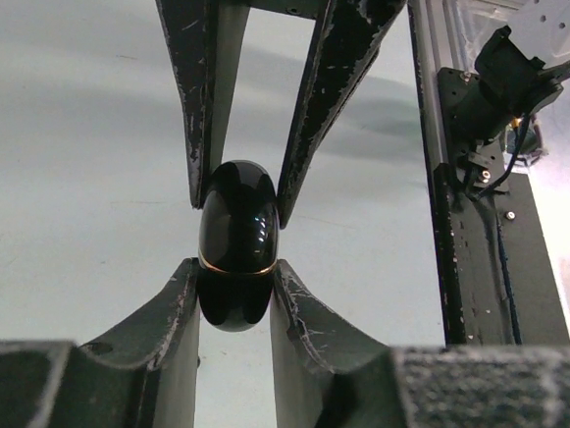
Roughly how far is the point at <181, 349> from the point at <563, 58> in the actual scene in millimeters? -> 495 mm.
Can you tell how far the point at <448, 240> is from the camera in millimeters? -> 494 mm.
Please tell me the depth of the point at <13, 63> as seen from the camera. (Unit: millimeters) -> 466 mm.
